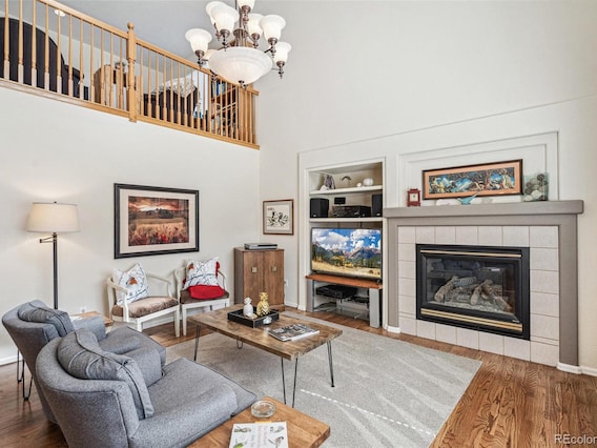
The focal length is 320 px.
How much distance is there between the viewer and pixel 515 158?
3185 mm

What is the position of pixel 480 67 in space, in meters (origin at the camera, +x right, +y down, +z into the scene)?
(1.86, -1.60, 3.34)

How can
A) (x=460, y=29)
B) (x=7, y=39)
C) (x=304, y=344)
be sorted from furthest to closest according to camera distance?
(x=460, y=29) → (x=7, y=39) → (x=304, y=344)

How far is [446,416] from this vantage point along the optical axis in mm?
2165

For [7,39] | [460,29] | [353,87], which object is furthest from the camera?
[353,87]

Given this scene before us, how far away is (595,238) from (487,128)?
132 centimetres

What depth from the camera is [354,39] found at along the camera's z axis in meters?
4.19

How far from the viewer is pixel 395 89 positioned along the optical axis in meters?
3.88

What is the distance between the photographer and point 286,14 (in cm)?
481

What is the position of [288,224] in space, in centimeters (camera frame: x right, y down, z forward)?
(-16, 1, 490)

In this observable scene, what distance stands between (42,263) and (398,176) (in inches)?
155

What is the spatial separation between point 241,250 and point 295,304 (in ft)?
3.83

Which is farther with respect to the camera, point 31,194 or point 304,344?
point 31,194

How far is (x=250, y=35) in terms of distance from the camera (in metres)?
2.50

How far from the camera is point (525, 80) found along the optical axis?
311 centimetres

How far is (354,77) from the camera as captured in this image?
13.8ft

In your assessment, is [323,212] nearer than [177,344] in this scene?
No

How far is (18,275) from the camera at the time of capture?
9.64 ft

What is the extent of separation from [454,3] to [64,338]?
14.6 feet

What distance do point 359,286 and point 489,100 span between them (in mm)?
2439

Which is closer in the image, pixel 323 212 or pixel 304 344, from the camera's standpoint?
pixel 304 344

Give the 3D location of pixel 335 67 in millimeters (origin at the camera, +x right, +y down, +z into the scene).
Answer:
(502, -2127, 4360)

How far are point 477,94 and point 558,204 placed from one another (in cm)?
134
